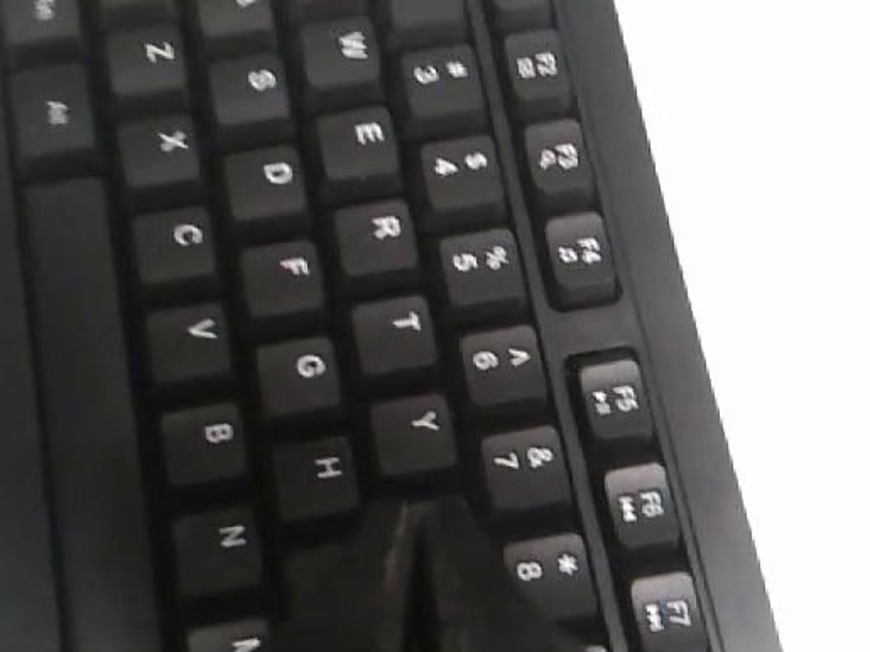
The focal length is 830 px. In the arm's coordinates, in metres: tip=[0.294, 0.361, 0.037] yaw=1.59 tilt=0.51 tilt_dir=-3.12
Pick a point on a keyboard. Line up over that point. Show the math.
Keyboard: at (291, 262)
Spot straight below the gripper: (412, 588)
Offset right in the picture ≈ -0.024 m
Offset up in the picture ≈ 0.059 m
Picture right, in the arm's axes = (cos(yaw), sin(yaw)) = (cos(1.59), sin(1.59)) = (-0.019, 1.000)
Picture up, in the arm's axes = (-sin(yaw), cos(yaw)) = (-1.000, -0.019)
Move = offset right × picture right + offset up × picture up = -0.024 × (-0.019, 1.000) + 0.059 × (-1.000, -0.019) = (-0.059, -0.025) m
New position = tip + move = (0.294, 0.361) + (-0.059, -0.025) = (0.235, 0.336) m
Length of the move = √((-0.059)² + (-0.025)²) = 0.064 m
Lined up to begin with (within 0.02 m)? 0.064 ≥ 0.02, so no
